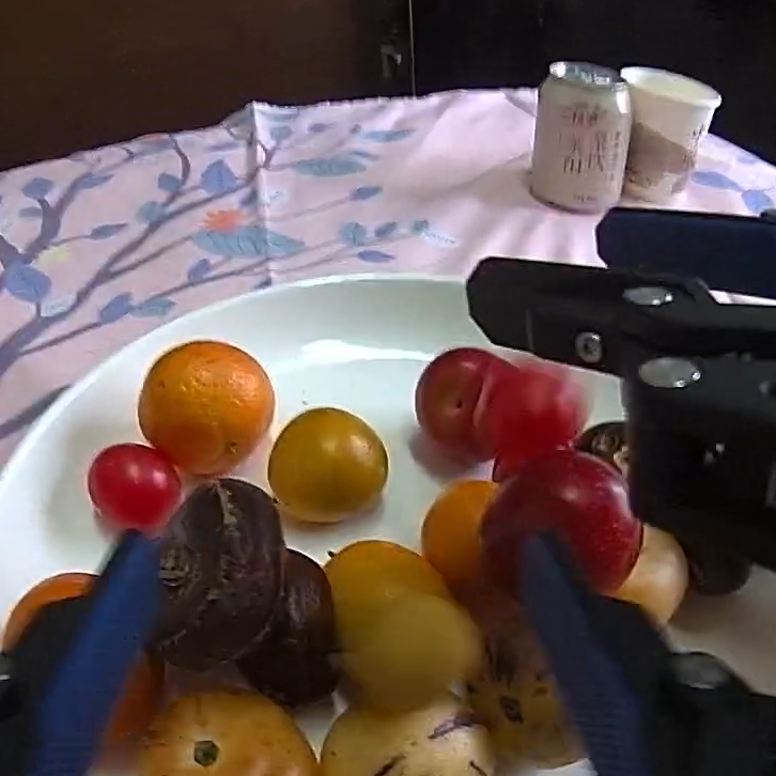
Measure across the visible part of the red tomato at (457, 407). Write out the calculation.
Physical span: about 3.5 cm
Opposite edges: (448, 451), (470, 347)
Span in pixels = sqrt((470 - 448)^2 + (451 - 347)^2) = 106 px
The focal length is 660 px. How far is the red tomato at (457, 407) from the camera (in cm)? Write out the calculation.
Depth = focal length * physical span / span in pixels = 660 * 3.5 / 106 = 21.8 cm
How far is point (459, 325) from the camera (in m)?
0.270
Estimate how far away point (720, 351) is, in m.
0.077
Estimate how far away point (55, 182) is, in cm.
45.3
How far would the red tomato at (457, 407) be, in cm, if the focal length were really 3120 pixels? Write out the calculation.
Depth = focal length * physical span / span in pixels = 3120 * 3.5 / 106 = 103.0 cm
